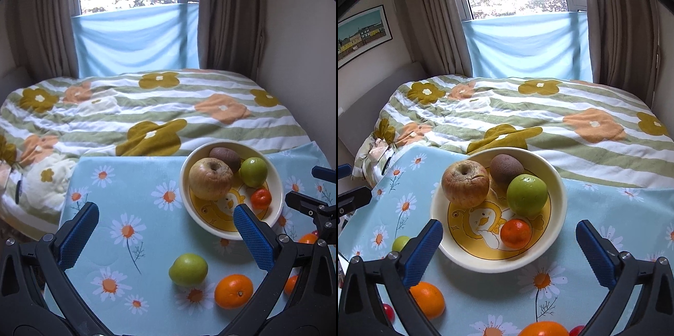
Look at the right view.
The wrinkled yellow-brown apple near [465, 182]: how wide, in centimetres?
6.9 centimetres
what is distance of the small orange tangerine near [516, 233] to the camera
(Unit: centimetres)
17.6 centimetres
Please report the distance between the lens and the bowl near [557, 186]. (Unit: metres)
0.214 metres
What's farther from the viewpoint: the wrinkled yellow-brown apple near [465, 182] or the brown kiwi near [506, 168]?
The brown kiwi
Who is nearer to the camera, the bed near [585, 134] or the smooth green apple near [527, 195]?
The smooth green apple
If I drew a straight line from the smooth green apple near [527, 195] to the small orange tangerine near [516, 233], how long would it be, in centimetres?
4.7 centimetres
